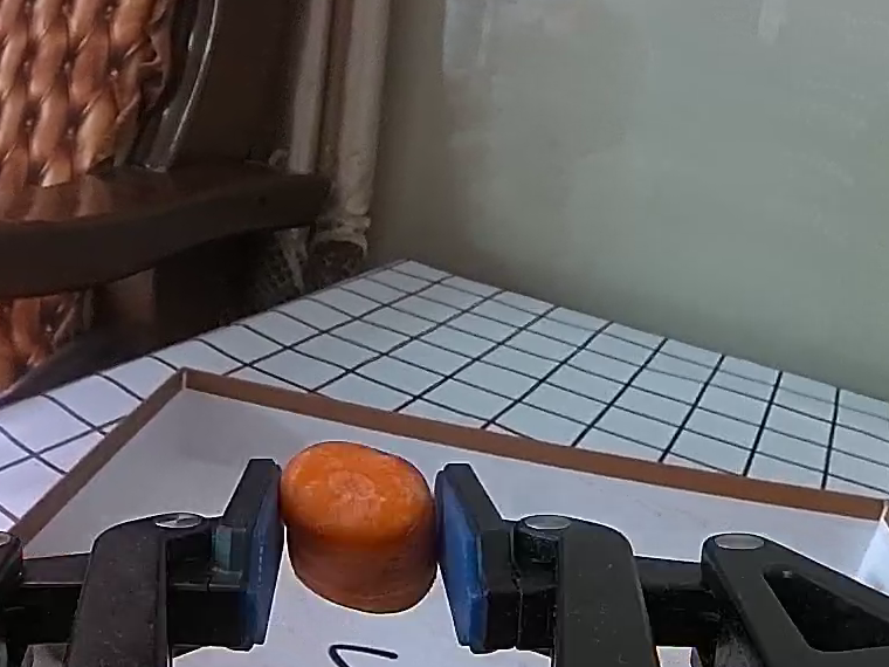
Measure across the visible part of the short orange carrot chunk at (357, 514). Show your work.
True size ≈ 2.7 cm
Endpoints: (357, 444), (357, 610)
Size in the image = 610 − 444 = 166 px
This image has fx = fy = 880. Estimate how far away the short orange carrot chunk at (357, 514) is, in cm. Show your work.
Distance from the camera = focal length × true size / size in the image = 880 × 2.7 / 166 = 14.3 cm
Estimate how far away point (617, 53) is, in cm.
66.6
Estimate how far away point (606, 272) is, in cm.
70.2
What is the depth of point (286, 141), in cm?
76.8
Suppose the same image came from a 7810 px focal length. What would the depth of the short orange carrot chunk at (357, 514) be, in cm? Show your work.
Distance from the camera = focal length × true size / size in the image = 7810 × 2.7 / 166 = 127.0 cm
